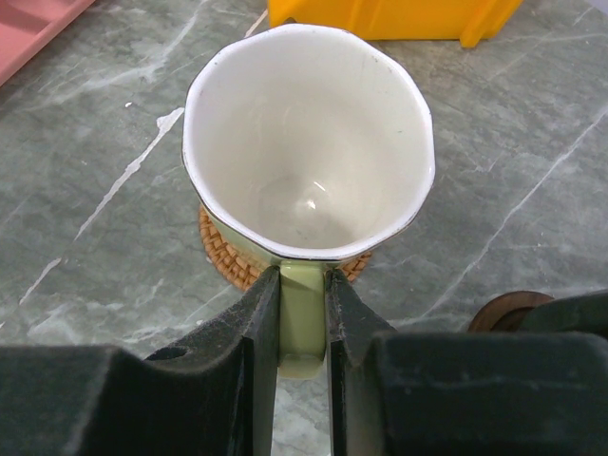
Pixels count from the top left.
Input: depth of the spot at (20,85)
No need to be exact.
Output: 10in
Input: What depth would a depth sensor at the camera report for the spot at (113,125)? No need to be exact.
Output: 10in
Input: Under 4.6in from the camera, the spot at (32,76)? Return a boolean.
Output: false
